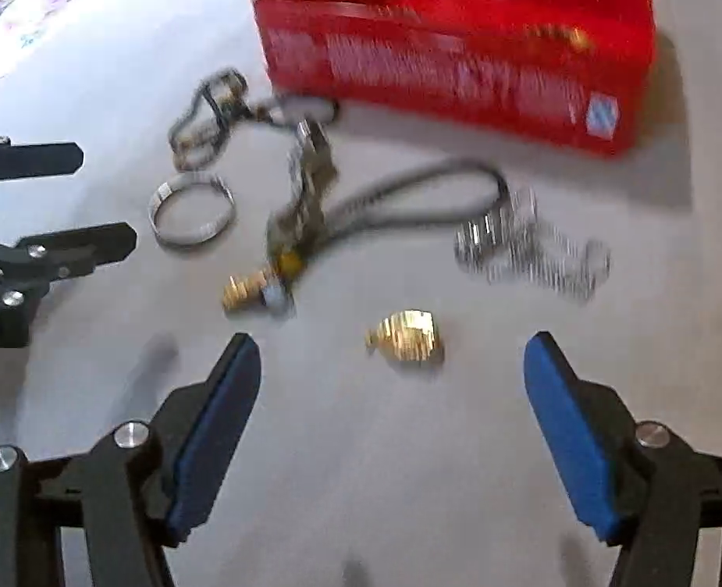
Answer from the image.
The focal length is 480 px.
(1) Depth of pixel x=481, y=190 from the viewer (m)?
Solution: 0.239
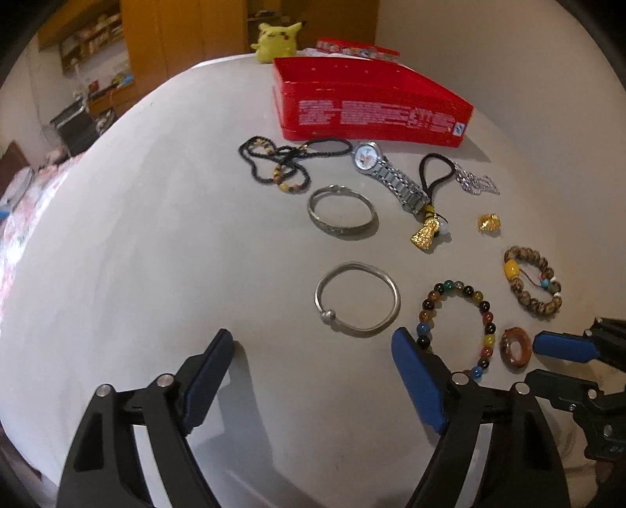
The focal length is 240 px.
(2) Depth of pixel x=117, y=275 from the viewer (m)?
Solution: 0.133
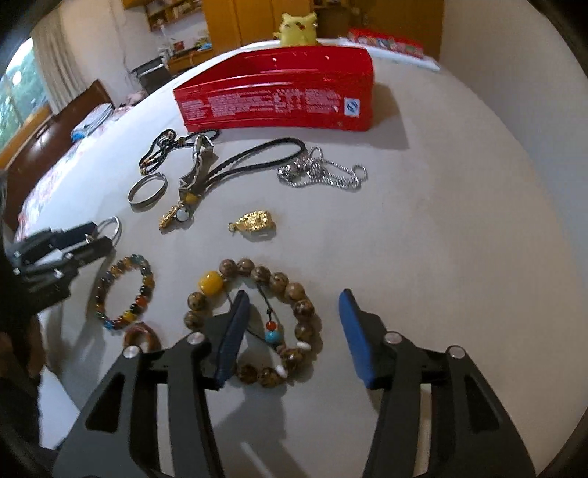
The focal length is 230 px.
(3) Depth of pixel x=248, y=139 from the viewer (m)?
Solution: 0.227
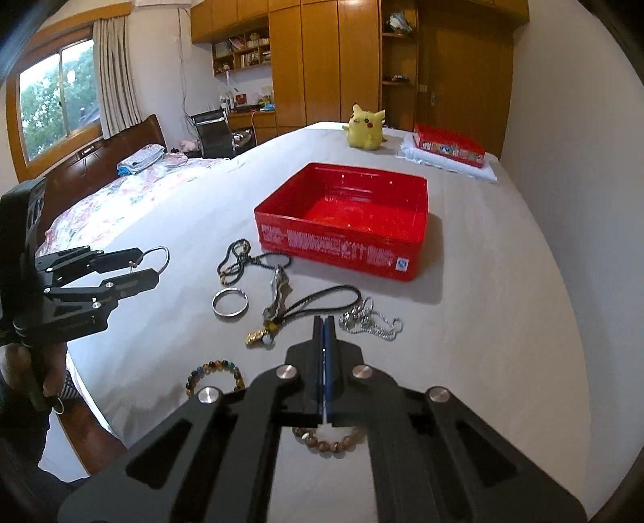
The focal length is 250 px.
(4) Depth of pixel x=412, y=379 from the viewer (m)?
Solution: 0.224
